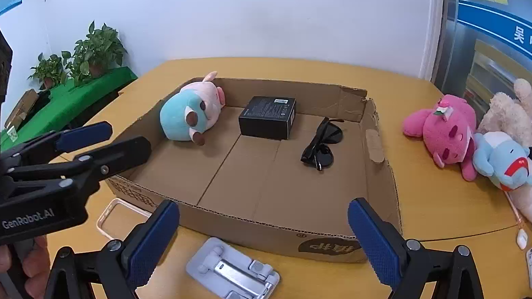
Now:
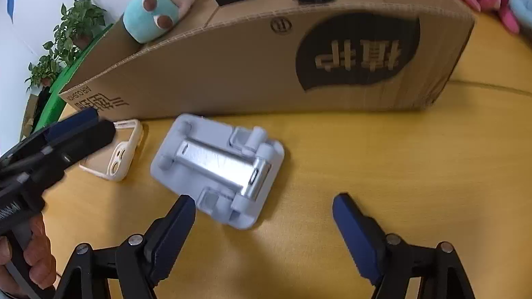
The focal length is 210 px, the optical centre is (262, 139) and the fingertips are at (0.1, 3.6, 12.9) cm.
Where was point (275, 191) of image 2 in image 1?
[271, 298]
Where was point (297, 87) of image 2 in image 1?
[295, 250]
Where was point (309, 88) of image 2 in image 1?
[301, 251]
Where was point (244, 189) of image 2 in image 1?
[259, 296]
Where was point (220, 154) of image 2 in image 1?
[244, 274]
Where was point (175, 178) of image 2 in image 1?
[209, 280]
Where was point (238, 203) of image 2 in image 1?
out of view
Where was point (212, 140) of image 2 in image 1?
[238, 264]
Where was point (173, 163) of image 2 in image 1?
[209, 271]
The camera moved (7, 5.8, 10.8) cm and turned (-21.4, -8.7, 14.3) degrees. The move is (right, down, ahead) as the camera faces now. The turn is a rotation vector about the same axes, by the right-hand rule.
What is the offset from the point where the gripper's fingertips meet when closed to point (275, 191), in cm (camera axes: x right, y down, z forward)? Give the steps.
Match in image 1: (271, 298)
Lens distortion: too large to triangulate
Estimated depth ≈ 13.3 cm
Right of the camera = (x − centre x) × depth ÷ focal length = (275 − 262) × 13.3 ÷ 210 = 0.8 cm
Down from the camera = (y − centre y) × depth ÷ focal length = (191 − 139) × 13.3 ÷ 210 = 3.3 cm
From the fingertips = (right, down, depth) − fingertips = (0.8, 3.3, 13.3) − (0.1, 3.6, 12.9) = (0.7, -0.3, 0.4) cm
If I closed now, would that point be between the fingertips? yes
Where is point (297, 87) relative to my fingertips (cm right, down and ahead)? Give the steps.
Match in image 1: (295, 250)
Lens distortion: too large to triangulate
Estimated depth ≈ 12.7 cm
Right of the camera = (x − centre x) × depth ÷ focal length = (297 − 262) × 12.7 ÷ 210 = 2.1 cm
Down from the camera = (y − centre y) × depth ÷ focal length = (87 − 139) × 12.7 ÷ 210 = -3.1 cm
From the fingertips = (right, down, depth) − fingertips = (2.1, -3.1, 12.7) − (0.1, 3.6, 12.9) = (2.0, -6.7, -0.2) cm
If I closed now, would that point be between the fingertips? no
